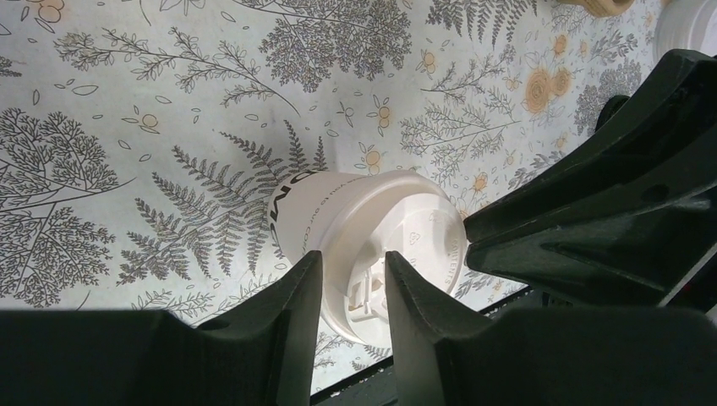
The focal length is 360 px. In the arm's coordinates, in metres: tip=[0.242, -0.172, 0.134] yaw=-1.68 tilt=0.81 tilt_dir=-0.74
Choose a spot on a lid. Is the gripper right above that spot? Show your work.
Lid: at (397, 237)
Where the gripper would land: (343, 245)
Gap right in the image ≈ 0.024 m
Gap up in the image ≈ 0.003 m
Image right, in the arm's axes = (cos(yaw), sin(yaw)) = (cos(-1.68), sin(-1.68)) = (-0.109, -0.994)
Image up, in the arm's axes = (-sin(yaw), cos(yaw)) = (0.994, -0.109)
Move = gap right * image right + gap up * image up = 0.024 * (-0.109, -0.994) + 0.003 * (0.994, -0.109) = (0.000, -0.024) m
Target = tip + move = (0.242, -0.172) + (0.000, -0.024) = (0.242, -0.196) m
Distance to move = sqrt(0.000^2 + (-0.024)^2) = 0.024 m
Lined up (within 0.02 m)? 0.024 >= 0.02, so no
